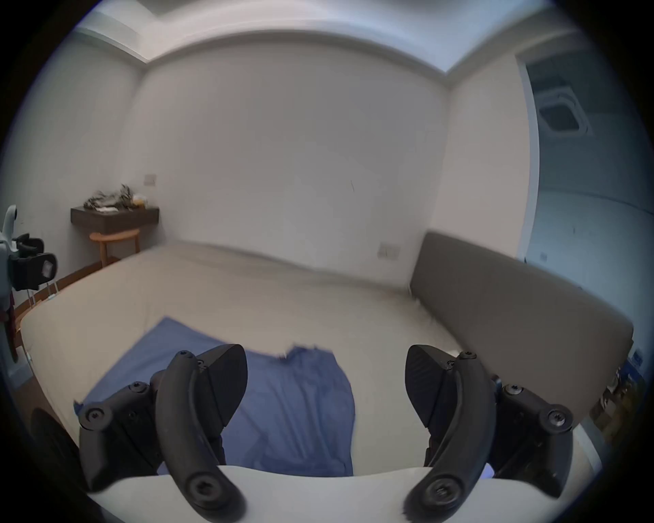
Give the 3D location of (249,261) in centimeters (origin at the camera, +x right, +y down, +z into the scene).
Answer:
(-53.9, -0.3, 128.5)

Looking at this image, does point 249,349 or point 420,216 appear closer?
point 249,349

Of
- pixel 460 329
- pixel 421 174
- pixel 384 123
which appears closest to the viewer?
pixel 460 329

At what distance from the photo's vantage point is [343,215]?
1.367 m

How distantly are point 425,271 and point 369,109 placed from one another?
50.33 inches

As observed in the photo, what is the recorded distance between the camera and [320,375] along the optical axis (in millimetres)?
532

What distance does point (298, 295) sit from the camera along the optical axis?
1.006 metres

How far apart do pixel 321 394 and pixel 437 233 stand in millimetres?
1241

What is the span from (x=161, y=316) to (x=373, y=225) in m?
1.376

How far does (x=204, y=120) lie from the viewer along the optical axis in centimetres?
107.8

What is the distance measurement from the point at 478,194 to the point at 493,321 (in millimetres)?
752

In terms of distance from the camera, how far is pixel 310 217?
1.361 m

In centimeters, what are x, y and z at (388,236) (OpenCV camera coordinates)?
(46.6, -19.3, 142.2)

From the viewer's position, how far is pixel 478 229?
88.8cm

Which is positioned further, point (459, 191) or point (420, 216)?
point (420, 216)

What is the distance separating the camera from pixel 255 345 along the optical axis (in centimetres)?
59.1

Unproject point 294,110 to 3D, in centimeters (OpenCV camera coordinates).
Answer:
(-24.0, -110.3, 112.2)

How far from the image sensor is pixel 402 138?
1206 millimetres

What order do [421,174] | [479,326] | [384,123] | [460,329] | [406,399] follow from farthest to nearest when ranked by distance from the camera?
1. [421,174]
2. [384,123]
3. [460,329]
4. [479,326]
5. [406,399]

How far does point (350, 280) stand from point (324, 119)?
3.950ft

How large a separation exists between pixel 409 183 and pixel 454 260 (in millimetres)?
687

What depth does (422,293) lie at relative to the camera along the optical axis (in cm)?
126.4

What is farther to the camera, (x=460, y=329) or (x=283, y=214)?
(x=283, y=214)
